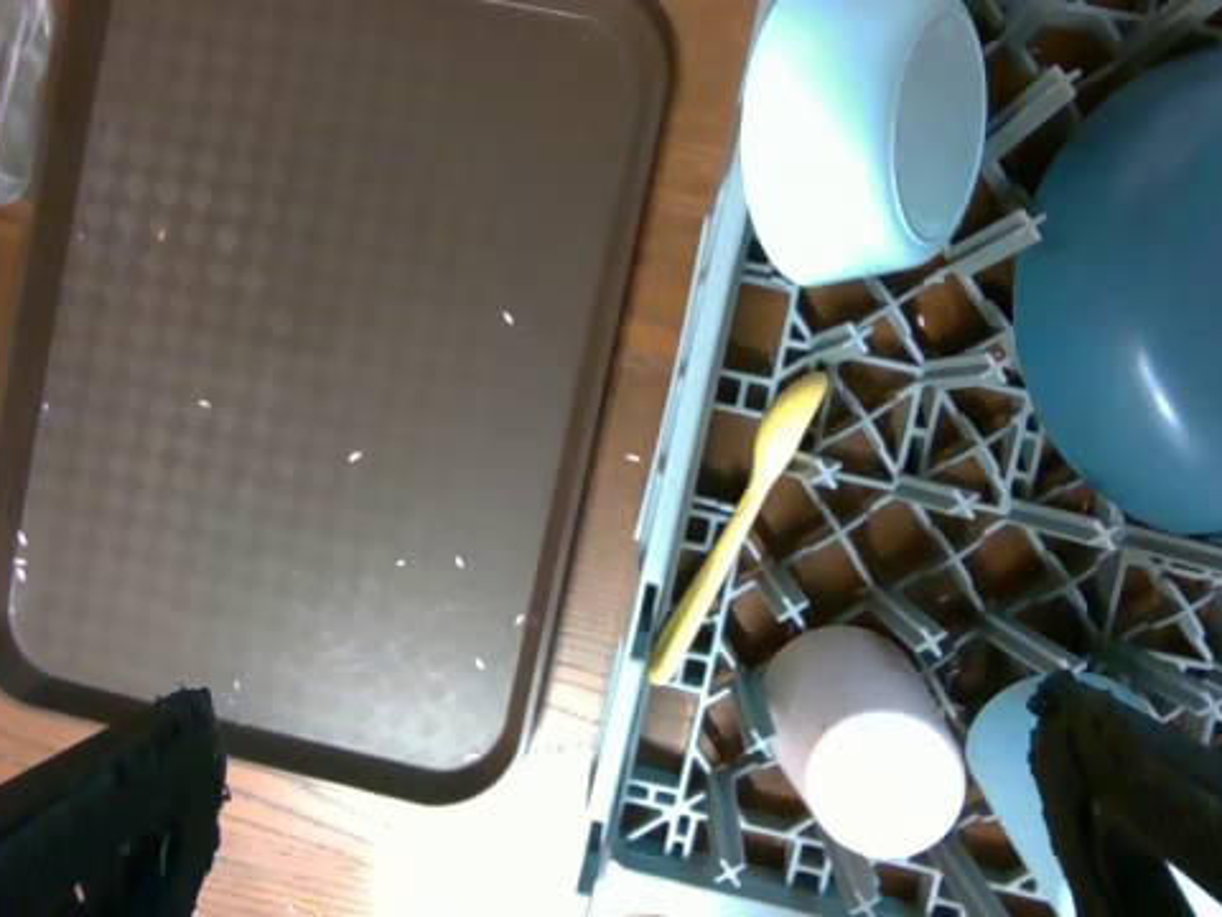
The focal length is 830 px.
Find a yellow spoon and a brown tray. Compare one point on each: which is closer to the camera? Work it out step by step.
Yellow spoon: at (798, 406), depth ~ 36.0 cm
Brown tray: at (344, 169), depth ~ 40.9 cm
Comparison: 36.0 < 40.9
Answer: yellow spoon
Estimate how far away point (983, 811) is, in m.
0.390
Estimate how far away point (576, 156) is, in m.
0.400
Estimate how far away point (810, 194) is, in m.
0.292
